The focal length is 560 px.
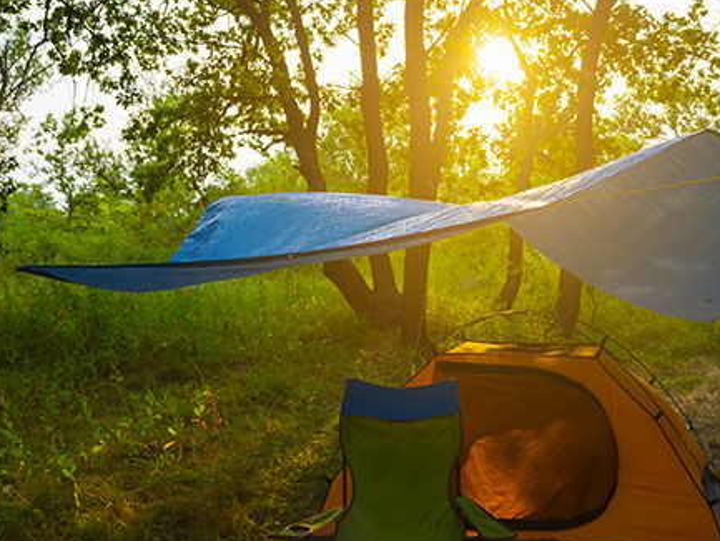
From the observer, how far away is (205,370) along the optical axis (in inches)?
270

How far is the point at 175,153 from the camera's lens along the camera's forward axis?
8884 mm

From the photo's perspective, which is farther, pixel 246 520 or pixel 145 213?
pixel 145 213

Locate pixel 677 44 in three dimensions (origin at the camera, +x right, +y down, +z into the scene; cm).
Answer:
(463, -330, 771)

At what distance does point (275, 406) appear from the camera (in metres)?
5.81

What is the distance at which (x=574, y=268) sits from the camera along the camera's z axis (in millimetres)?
3359

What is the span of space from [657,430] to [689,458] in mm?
257

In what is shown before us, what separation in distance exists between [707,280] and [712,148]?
3.11ft

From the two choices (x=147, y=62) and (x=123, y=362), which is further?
(x=147, y=62)

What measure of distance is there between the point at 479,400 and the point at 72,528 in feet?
9.06

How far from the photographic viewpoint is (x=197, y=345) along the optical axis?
7306 mm

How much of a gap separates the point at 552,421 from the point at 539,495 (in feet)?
1.57

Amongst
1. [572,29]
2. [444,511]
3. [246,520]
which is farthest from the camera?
[572,29]

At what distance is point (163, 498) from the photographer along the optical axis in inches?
163

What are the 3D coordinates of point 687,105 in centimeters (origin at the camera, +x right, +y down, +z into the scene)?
(720, -362, 1160)

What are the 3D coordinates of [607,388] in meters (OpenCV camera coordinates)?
(1.56, 0.74, 3.37)

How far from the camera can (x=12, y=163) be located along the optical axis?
6.55 metres

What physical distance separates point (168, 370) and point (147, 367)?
0.90ft

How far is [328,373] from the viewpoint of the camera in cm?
658

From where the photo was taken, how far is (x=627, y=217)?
3301 mm

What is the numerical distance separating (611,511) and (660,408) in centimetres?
69

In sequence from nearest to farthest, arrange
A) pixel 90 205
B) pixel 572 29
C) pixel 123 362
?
pixel 123 362
pixel 572 29
pixel 90 205
